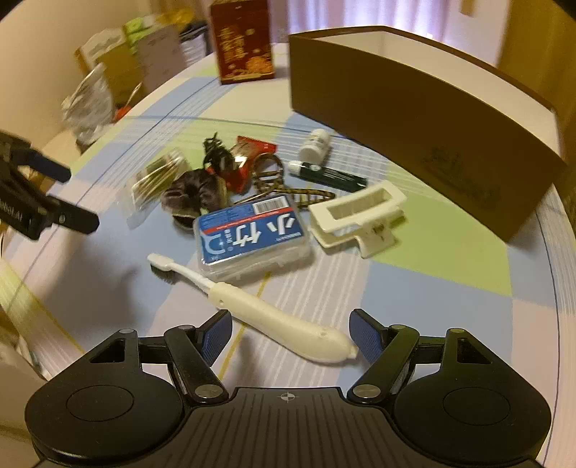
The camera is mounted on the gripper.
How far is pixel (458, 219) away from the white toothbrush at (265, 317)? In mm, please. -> 215 mm
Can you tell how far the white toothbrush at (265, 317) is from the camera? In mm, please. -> 172 mm
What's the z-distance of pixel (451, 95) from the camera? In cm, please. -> 18 cm
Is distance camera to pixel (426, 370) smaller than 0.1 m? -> nope
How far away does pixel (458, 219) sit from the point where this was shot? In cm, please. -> 24 cm
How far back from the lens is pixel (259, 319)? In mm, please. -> 174 mm
